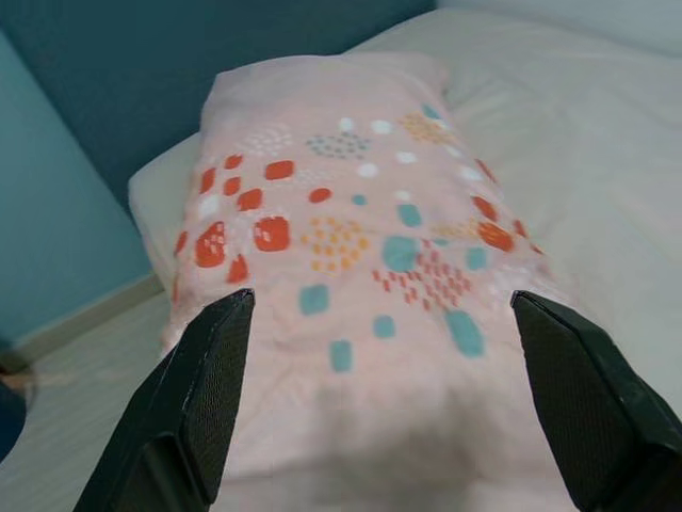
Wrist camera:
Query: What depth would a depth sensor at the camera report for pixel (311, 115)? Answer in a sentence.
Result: Pixel (311, 115) lies at roughly 455 millimetres from the camera.
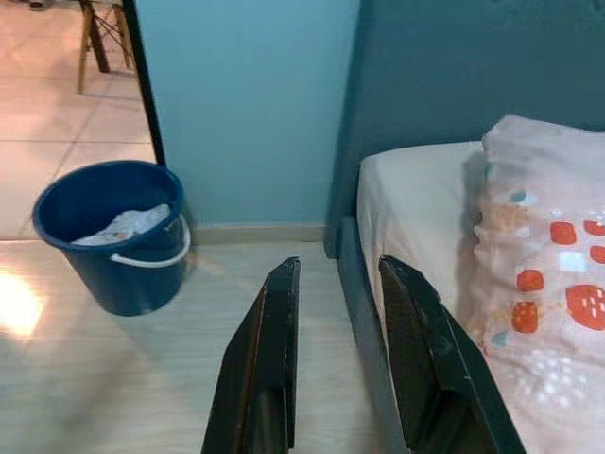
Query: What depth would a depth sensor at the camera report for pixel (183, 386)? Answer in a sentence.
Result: Pixel (183, 386) lies at roughly 843 millimetres from the camera.
